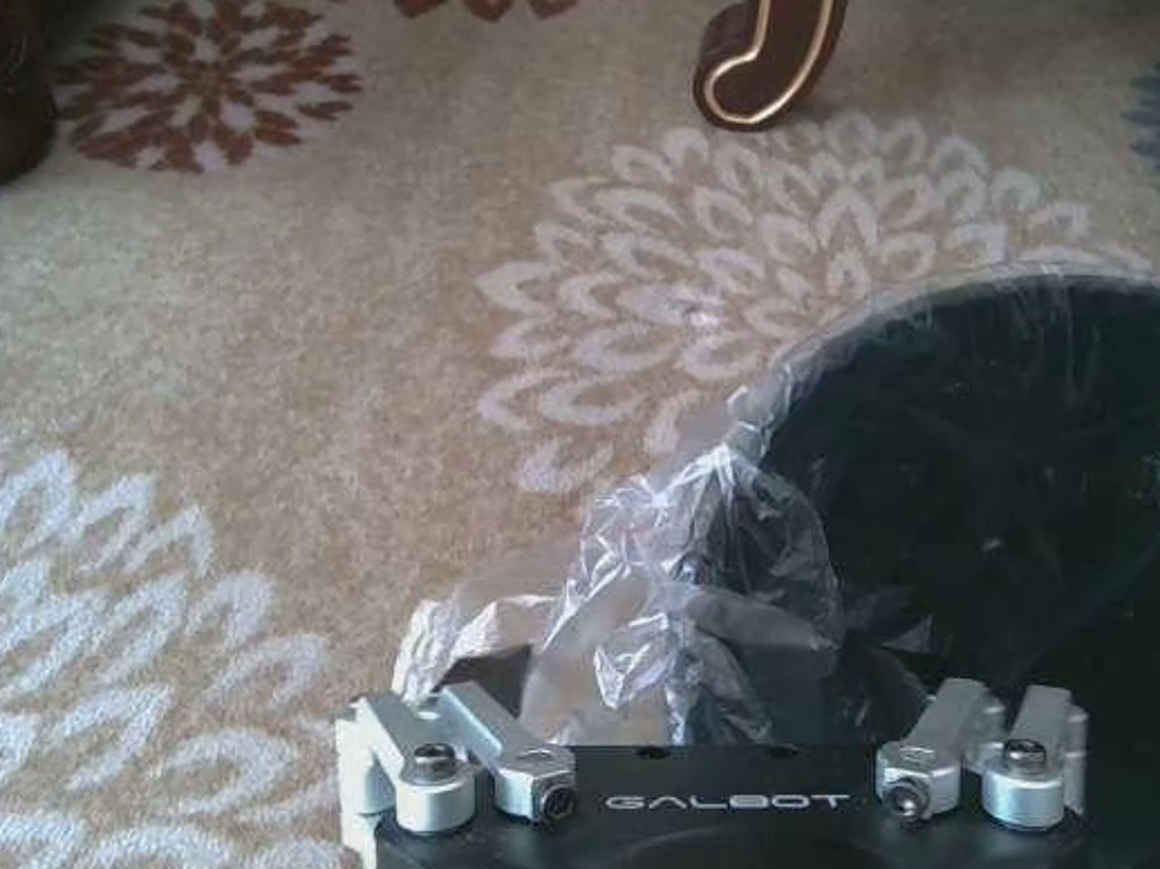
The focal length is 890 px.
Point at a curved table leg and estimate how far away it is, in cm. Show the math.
Position in the image: (782, 19)
Opposite edges: (741, 5), (836, 39)
Span in pixels = sqrt((836 - 741)^2 + (39 - 5)^2) = 101 px
Actual span: about 6.9 cm
Distance = focal length * actual span / span in pixels = 890 * 6.9 / 101 = 60.8 cm
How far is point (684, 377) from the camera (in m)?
0.531
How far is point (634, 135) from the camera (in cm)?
65.2
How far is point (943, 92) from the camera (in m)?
0.703
